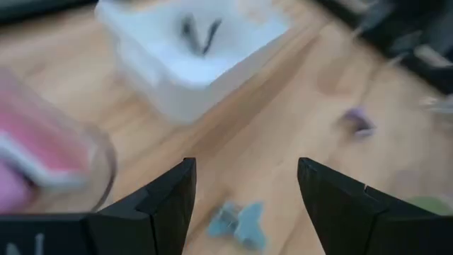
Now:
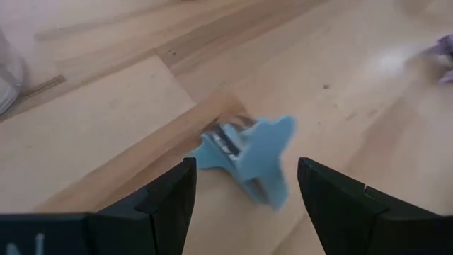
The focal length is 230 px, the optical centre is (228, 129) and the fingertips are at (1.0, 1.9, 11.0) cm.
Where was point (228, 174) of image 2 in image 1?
[230, 237]
